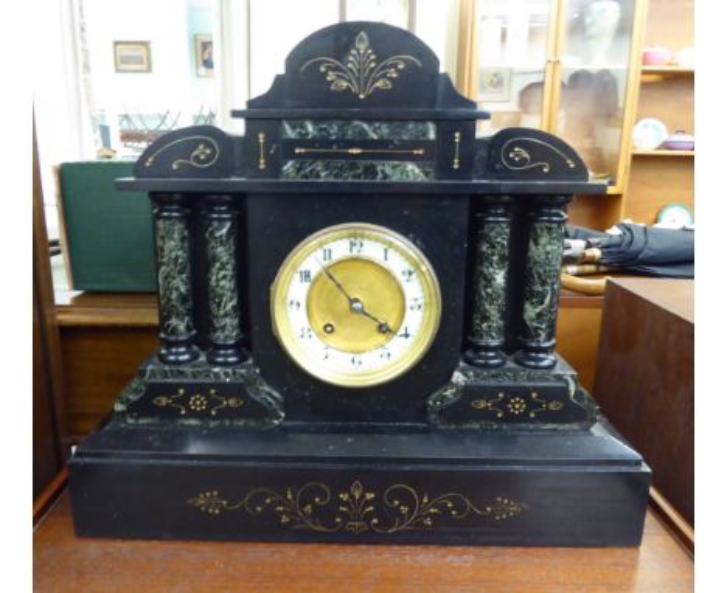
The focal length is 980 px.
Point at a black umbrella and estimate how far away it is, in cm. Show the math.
Pixel: (642, 249)
Endpoints: (566, 236), (693, 256)
Span in pixels = sqrt((693 - 566)**2 + (256 - 236)**2) = 129 px
True span ~ 16.0 cm
Distance from the camera = focal length * true span / span in pixels = 980 * 16.0 / 129 = 121.6 cm
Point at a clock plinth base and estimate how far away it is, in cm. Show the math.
Pixel: (359, 485)
Endpoints: (70, 480), (648, 489)
Span in pixels = sqrt((648 - 70)**2 + (489 - 480)**2) = 578 px
True span ~ 47.3 cm
Distance from the camera = focal length * true span / span in pixels = 980 * 47.3 / 578 = 80.2 cm
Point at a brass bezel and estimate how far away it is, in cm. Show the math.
Pixel: (316, 364)
Endpoints: (271, 309), (440, 301)
Span in pixels = sqrt((440 - 271)**2 + (309 - 301)**2) = 169 px
True span ~ 14.2 cm
Distance from the camera = focal length * true span / span in pixels = 980 * 14.2 / 169 = 82.3 cm
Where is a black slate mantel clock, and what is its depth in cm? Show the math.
Pixel: (359, 325)
Endpoints: (331, 27), (382, 539)
Span in pixels = sqrt((382 - 331)**2 + (539 - 27)**2) = 515 px
True span ~ 42.5 cm
Distance from the camera = focal length * true span / span in pixels = 980 * 42.5 / 515 = 80.9 cm
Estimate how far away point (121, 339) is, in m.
1.03
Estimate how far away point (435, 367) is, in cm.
83.4
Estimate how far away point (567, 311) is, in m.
1.15
